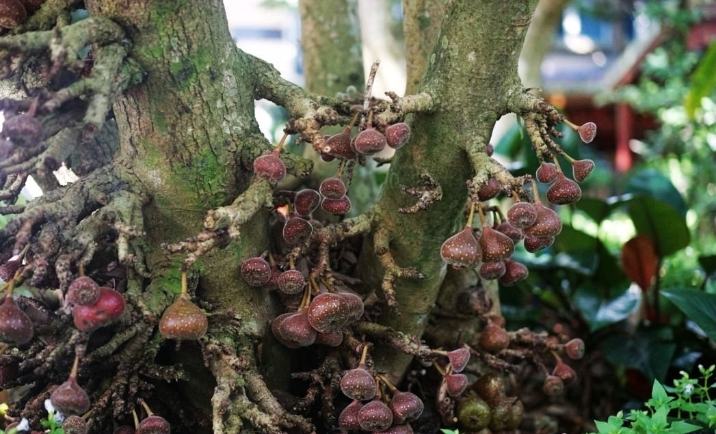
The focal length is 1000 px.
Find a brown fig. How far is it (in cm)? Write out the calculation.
Pixel: (70, 397)
Edges: (72, 414), (75, 361)
Size in pixels = √((75 - 72)² + (414 - 361)²) = 53 px
Actual size ≈ 5.2 cm
Depth = focal length · actual size / size in pixels = 1000 · 5.2 / 53 = 98.1 cm
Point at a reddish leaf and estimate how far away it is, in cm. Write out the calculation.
Pixel: (640, 260)
Edges: (637, 235), (644, 290)
Size in pixels = √((644 - 637)² + (290 - 235)²) = 55 px
Actual size ≈ 10.3 cm
Depth = focal length · actual size / size in pixels = 1000 · 10.3 / 55 = 187.3 cm
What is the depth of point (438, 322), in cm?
139.9
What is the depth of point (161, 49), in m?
1.071
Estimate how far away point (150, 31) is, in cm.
106.6
